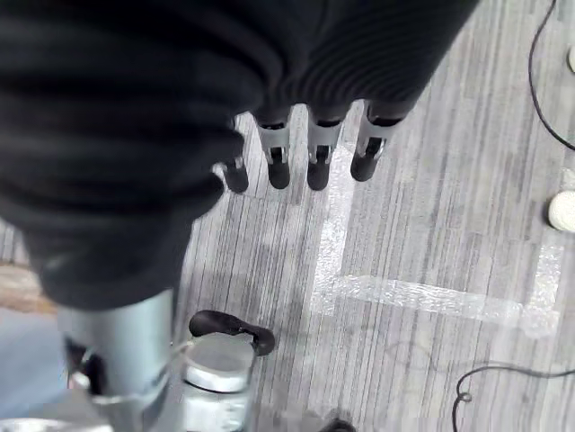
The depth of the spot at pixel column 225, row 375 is 28.0cm.
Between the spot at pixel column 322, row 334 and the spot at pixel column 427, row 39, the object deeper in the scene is the spot at pixel column 322, row 334.
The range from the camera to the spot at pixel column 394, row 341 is 63.1cm.
